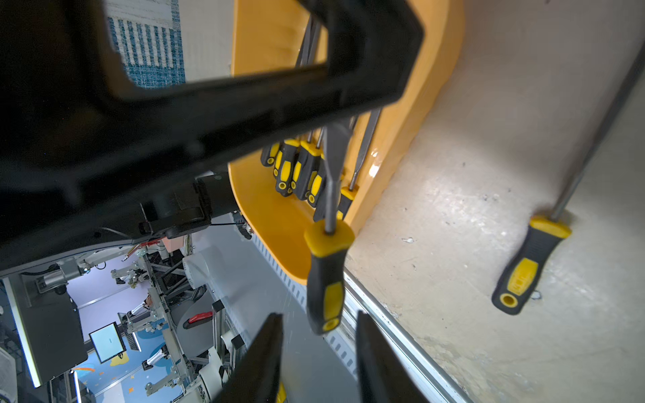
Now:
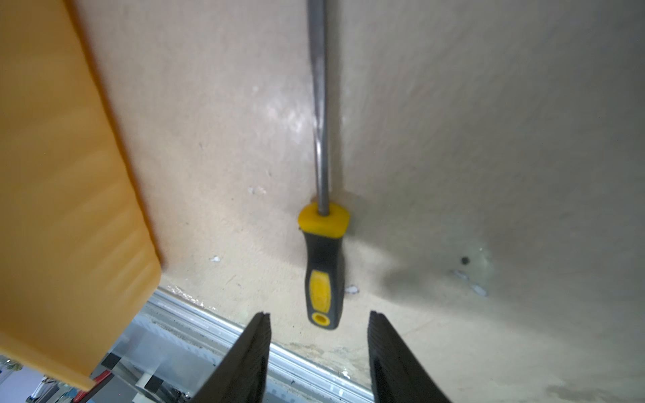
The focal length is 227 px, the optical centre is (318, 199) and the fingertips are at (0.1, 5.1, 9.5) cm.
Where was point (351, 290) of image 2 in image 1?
[533, 295]
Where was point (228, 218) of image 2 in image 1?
[447, 212]
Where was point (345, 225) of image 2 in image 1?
[566, 235]
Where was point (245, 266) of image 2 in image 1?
[433, 251]
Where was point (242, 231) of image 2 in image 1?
[453, 224]
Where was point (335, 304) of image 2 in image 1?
[529, 292]
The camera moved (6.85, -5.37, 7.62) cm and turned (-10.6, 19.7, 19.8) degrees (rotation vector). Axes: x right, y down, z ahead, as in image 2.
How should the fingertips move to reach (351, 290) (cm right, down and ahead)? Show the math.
Match in image 1: (533, 295)
Lens distortion: small
With the camera's turn undone = (533, 295) rotated by (10.6, -19.7, -19.8) degrees = (423, 187)
Disparity in y = 187 - 290 = -103 px
Pixels from centre = 187 - 199 = -12 px
Depth = (focal length × move down - pixels from centre × move ahead) / disparity = (227 × (-5.37) - (-12) × 7.62) / (-103) = (-1218.99 - (-91.44)) / (-103) = -1127.55 / (-103) = 10.9 cm
Right of the camera ≈ 1.6 cm
Down from the camera ≈ 4.1 cm
From the fingertips = (right, down, depth) - fingertips = (1.6, 4.1, 10.9) - (0.1, 5.1, 9.5) = (1.5, -1.0, 1.4) cm
Between the fingers? no
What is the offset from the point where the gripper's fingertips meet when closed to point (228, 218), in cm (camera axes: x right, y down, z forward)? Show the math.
Match in image 1: (447, 212)
Lens distortion: small
With the camera's turn undone = (447, 212) rotated by (10.6, -19.7, -19.8) degrees = (351, 143)
Disparity in x = 351 - 228 = 123 px
Pixels from centre = 351 - 318 = 33 px
Depth = (focal length × move right - pixels from centre × move ahead) / disparity = (227 × 6.85 - 33 × 7.62) / 123 = (1554.95 - 251.46) / 123 = 1303.49 / 123 = 10.6 cm
Right of the camera = (x - centre x) × depth / focal length = (228 - 318) × 10.6 / 227 = -4.2 cm
Down from the camera = (y - centre y) × depth / focal length = (218 - 199) × 10.6 / 227 = 0.9 cm
From the fingertips = (right, down, depth) - fingertips = (-4.2, 0.9, 10.6) - (0.1, 5.1, 9.5) = (-4.3, -4.2, 1.1) cm
Between the fingers? no
